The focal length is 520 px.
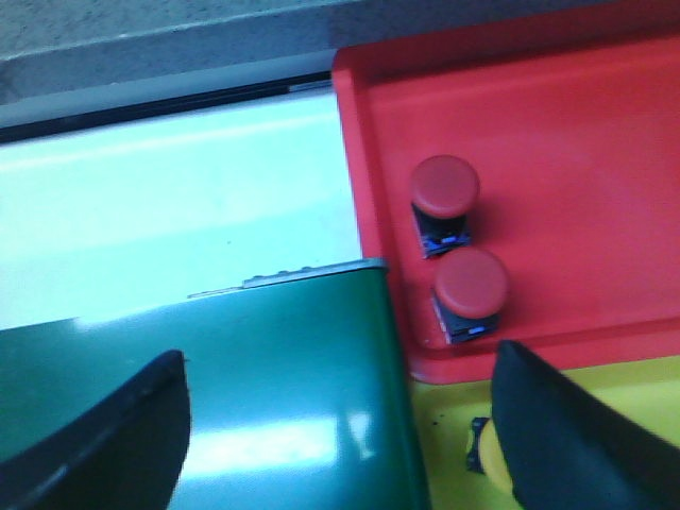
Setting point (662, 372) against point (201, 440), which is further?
point (662, 372)

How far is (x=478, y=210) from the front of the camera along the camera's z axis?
1.179ft

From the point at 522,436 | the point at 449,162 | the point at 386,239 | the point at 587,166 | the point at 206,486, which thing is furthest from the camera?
the point at 587,166

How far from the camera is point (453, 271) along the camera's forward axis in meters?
0.27

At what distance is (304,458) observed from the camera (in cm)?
25.2

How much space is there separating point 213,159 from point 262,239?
0.08m

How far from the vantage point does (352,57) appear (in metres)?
0.37

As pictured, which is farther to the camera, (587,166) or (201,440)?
(587,166)

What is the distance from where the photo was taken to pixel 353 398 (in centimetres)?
25.9

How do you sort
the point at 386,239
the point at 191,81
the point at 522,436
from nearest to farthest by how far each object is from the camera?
the point at 522,436 < the point at 386,239 < the point at 191,81

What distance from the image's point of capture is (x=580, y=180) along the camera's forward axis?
1.177 ft

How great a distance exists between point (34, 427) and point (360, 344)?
173 millimetres

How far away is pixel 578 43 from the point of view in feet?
1.27

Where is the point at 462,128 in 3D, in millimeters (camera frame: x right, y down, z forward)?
(92, -84, 384)

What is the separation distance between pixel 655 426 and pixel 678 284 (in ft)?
0.29

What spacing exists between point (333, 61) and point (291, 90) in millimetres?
47

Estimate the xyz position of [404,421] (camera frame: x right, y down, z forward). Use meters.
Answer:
(0.033, 0.086, 0.254)

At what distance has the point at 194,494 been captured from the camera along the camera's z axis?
9.92 inches

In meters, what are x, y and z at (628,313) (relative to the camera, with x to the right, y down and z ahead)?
(0.177, 0.043, 0.320)

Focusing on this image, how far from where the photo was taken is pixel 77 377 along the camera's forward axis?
278mm

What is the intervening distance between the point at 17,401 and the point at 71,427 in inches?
9.48

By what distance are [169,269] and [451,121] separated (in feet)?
0.76

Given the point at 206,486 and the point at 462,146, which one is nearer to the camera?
the point at 206,486
